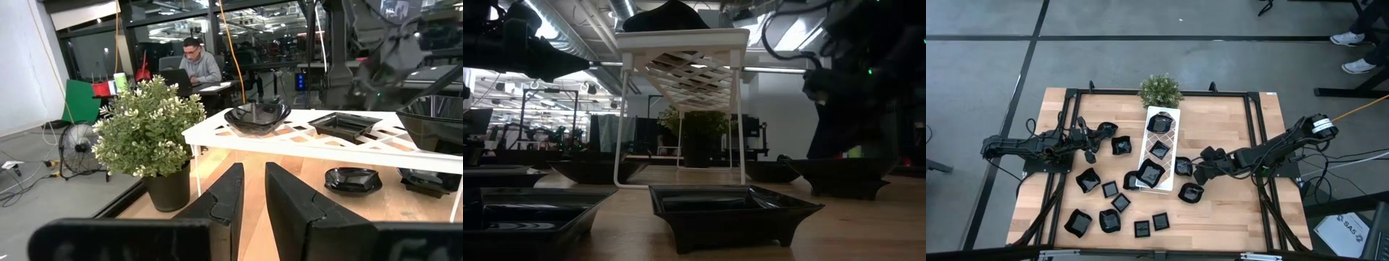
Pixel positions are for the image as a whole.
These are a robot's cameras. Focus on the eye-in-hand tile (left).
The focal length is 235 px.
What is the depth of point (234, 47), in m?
3.512
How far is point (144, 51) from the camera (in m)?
3.931
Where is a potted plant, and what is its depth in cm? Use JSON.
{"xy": [151, 138], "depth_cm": 31.1}
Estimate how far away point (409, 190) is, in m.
0.385
